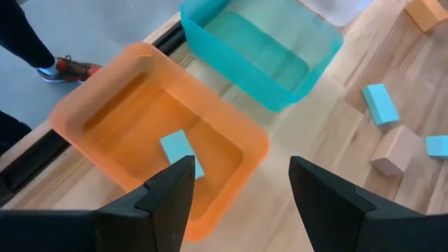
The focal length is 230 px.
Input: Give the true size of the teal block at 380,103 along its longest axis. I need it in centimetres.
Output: 6.2 cm
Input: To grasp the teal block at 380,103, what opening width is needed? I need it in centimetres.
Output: 3.4 cm
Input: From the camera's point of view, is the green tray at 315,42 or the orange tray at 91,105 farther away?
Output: the green tray
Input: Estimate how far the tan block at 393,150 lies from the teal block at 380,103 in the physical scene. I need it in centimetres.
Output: 7.7 cm
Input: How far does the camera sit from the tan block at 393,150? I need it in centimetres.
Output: 28.9 cm
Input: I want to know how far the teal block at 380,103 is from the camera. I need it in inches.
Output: 13.0 in
